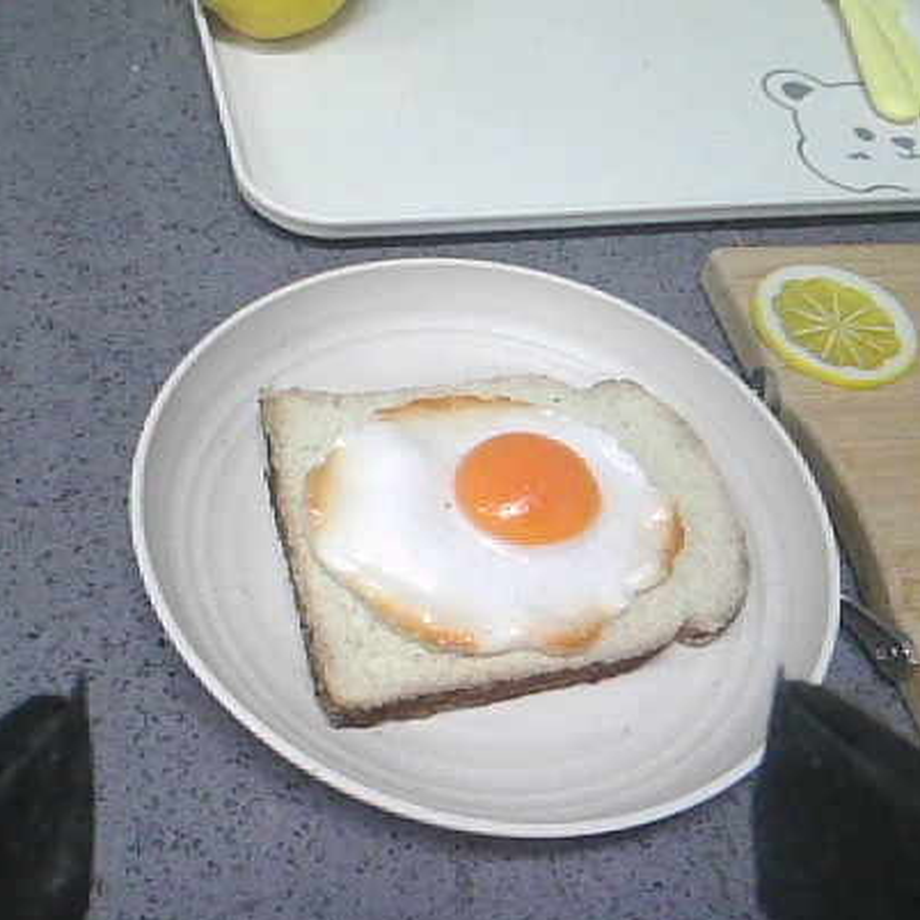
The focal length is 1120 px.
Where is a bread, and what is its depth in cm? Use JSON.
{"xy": [376, 673], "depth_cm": 28.3}
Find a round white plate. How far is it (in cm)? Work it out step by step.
Position in the image: (630, 749)
Endpoints: (142, 433), (828, 662)
Span in pixels = √((828 − 142)² + (662 − 433)²) = 723 px
True span ≈ 19.6 cm
Depth = focal length × true span ÷ span in pixels = 1120 × 19.6 ÷ 723 = 30.4 cm
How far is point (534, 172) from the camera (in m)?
0.467
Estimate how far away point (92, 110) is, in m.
0.439
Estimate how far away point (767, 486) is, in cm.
34.4
